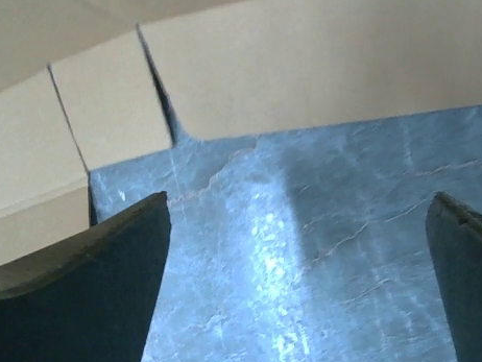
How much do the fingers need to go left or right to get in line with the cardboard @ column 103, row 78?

100 millimeters to the left

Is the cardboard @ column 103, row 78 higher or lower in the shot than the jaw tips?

higher

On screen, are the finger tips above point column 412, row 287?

yes

